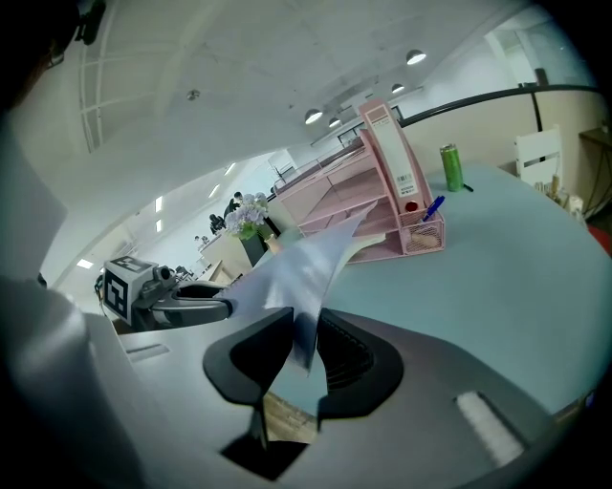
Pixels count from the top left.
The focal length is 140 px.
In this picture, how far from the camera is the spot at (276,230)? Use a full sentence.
Looking through the camera, the spot at (276,230) is about 1065 mm away.
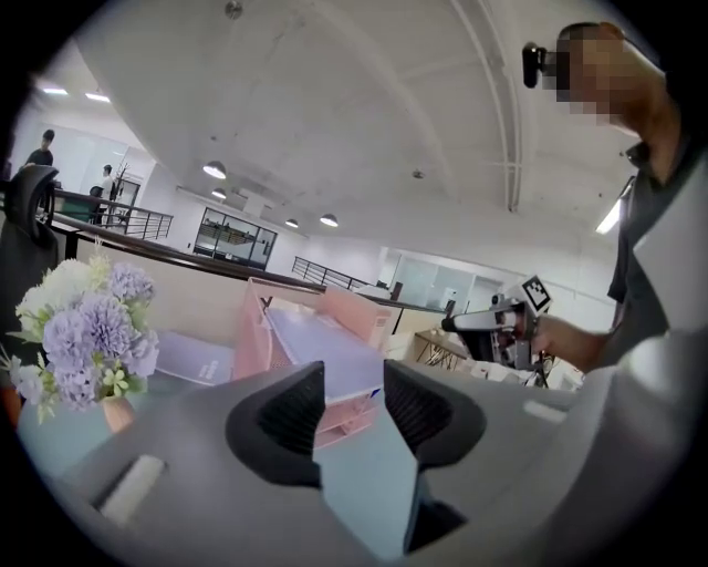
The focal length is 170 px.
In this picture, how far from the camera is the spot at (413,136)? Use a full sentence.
Looking through the camera, the spot at (413,136) is about 2174 mm away.
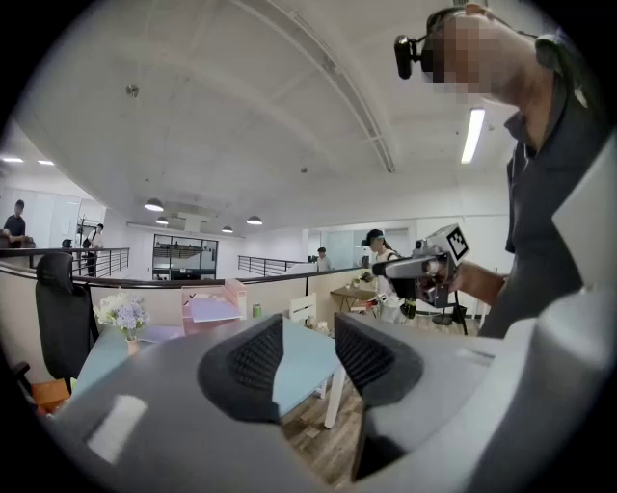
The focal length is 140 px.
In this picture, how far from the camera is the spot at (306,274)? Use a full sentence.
Looking through the camera, the spot at (306,274) is about 1665 mm away.
